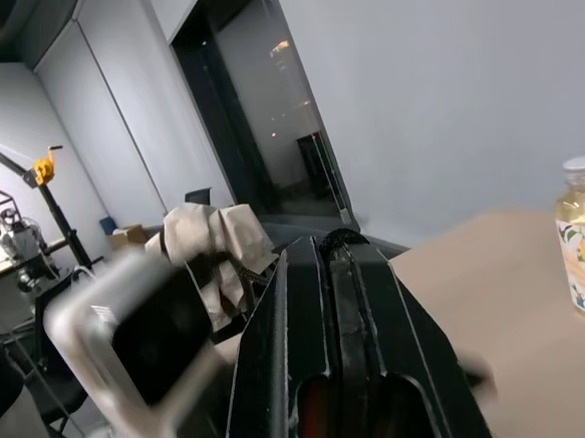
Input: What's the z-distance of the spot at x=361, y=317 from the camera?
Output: Its depth is about 6.6cm.
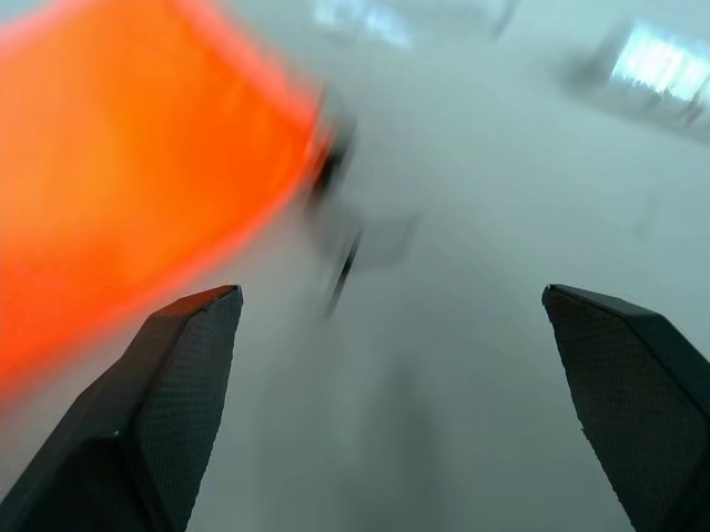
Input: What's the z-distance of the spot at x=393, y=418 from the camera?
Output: Its depth is about 11.6cm.
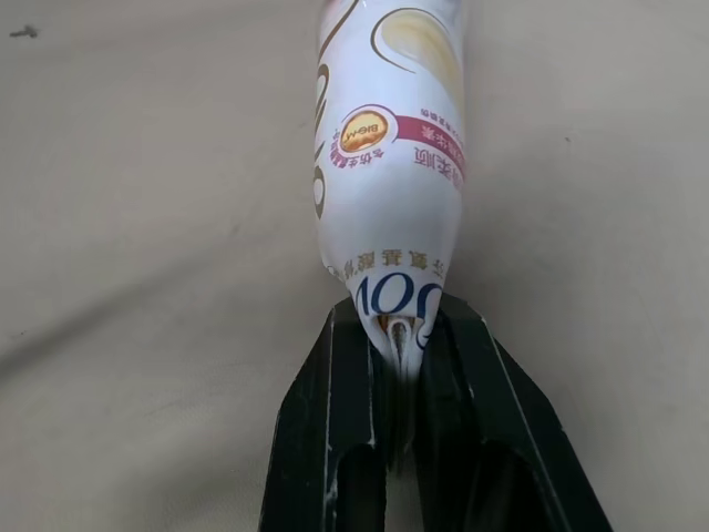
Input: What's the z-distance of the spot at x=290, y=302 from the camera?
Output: Its depth is about 10.2cm.
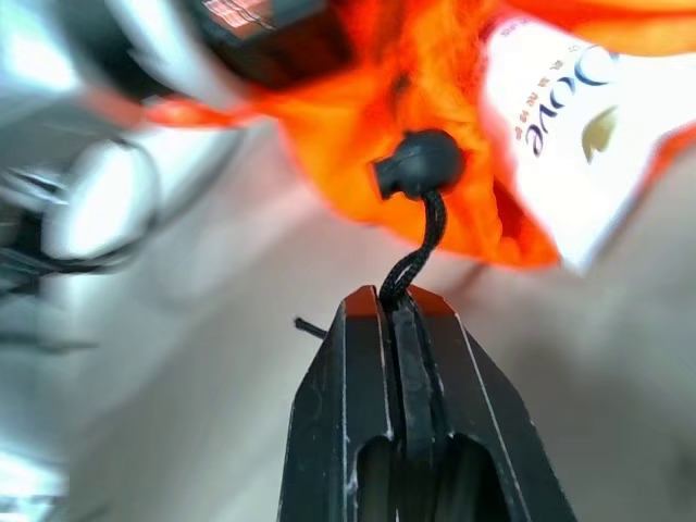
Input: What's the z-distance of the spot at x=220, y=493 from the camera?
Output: Its depth is about 12.6cm.
